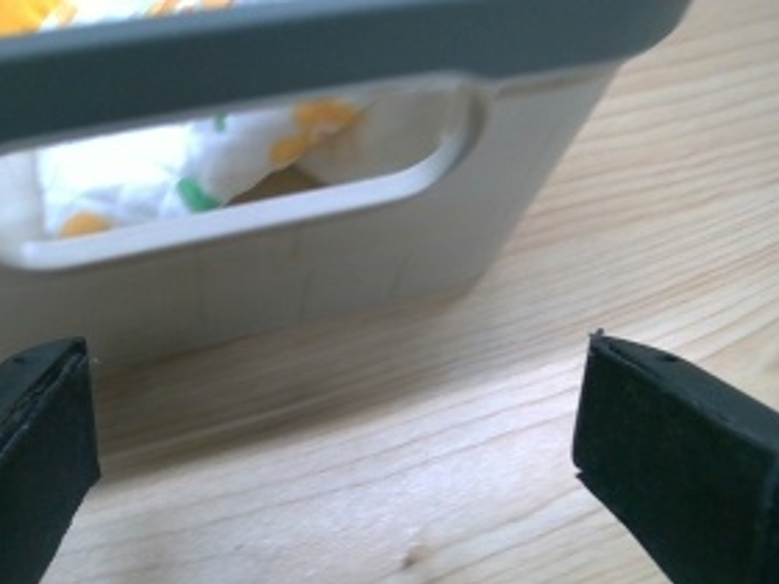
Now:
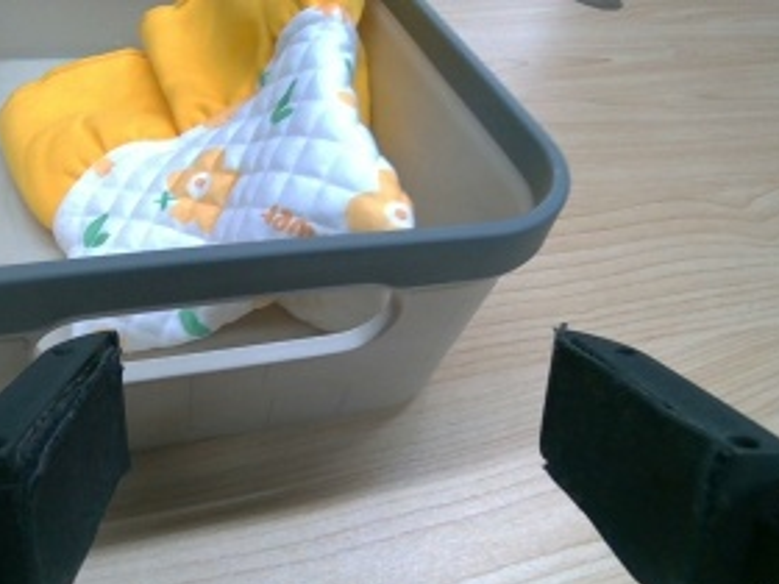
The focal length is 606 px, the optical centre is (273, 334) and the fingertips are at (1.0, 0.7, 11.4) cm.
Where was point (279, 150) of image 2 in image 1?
out of view
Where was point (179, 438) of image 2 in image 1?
[191, 343]
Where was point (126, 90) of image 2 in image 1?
out of view
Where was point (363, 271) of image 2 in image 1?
[438, 46]
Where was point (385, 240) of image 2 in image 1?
out of view
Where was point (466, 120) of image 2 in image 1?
out of view
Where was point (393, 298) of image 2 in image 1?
[475, 105]
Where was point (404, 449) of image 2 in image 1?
[478, 337]
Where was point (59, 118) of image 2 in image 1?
out of view
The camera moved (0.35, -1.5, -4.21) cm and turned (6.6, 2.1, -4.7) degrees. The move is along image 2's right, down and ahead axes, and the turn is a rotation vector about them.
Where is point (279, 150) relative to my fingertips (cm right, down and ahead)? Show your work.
Match in image 1: out of view, so can't triangulate
Estimated depth ≈ 17.8 cm
Right of the camera = (x − centre x) × depth / focal length = (279 − 273) × 17.8 / 606 = 0.2 cm
Down from the camera = (y − centre y) × depth / focal length = (150 − 334) × 17.8 / 606 = -5.4 cm
From the fingertips = (right, down, depth) − fingertips = (0.2, -5.4, 17.8) − (1.0, 0.7, 11.4) = (-0.8, -6.1, 6.4) cm
Between the fingers? no
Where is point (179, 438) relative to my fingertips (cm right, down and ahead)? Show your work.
Match in image 1: (191, 343)
Lens distortion: small
Without the rotation = (191, 343) rotated by (-6.6, -2.1, 4.7) degrees = (164, 406)
Parallax in y = 406 − 438 = -32 px
Pixels from centre = 406 − 334 = 72 px
Depth = (focal length × move down − pixels from centre × move ahead) / parallax = (606 × (-1.5) − 72 × (-4.21)) / (-32) = (-909 − (-303.12)) / (-32) = -605.88 / (-32) = 18.9 cm
Right of the camera = (x − centre x) × depth / focal length = (179 − 273) × 18.9 / 606 = -2.9 cm
Down from the camera = (y − centre y) × depth / focal length = (438 − 334) × 18.9 / 606 = 3.2 cm
From the fingertips = (right, down, depth) − fingertips = (-2.9, 3.2, 18.9) − (1.0, 0.7, 11.4) = (-3.9, 2.5, 7.5) cm
Between the fingers? no
